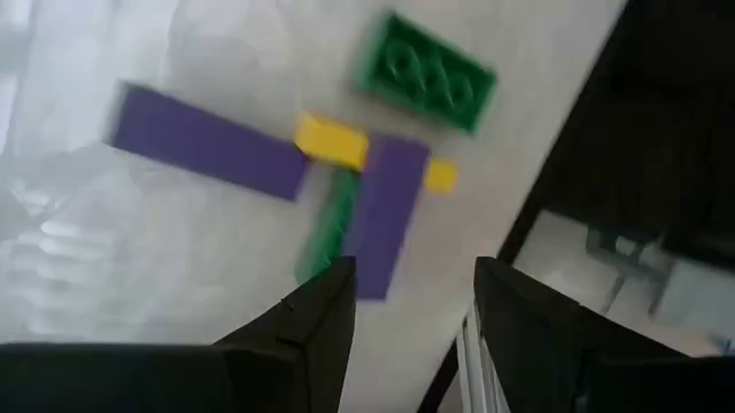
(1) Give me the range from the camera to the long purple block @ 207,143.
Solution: I'd estimate 14.5 centimetres.
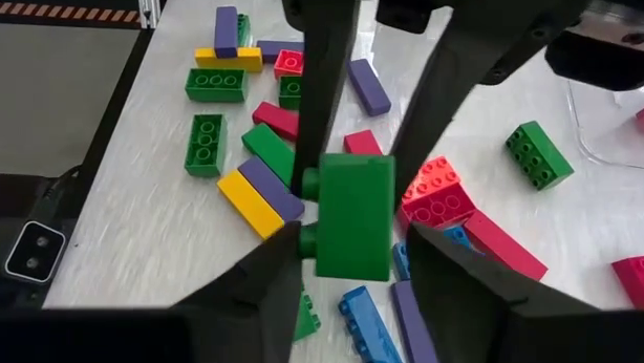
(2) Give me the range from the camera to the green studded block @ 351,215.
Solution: I'd estimate 9.3 centimetres.
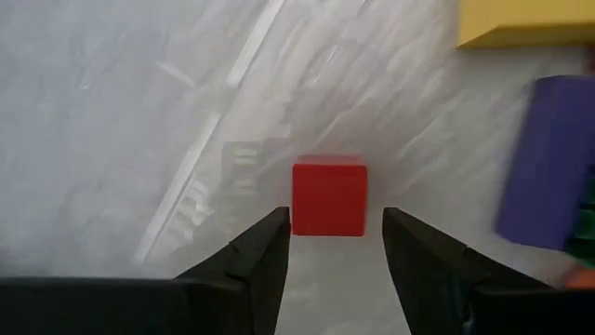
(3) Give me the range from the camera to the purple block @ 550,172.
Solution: I'd estimate 13.0 centimetres.
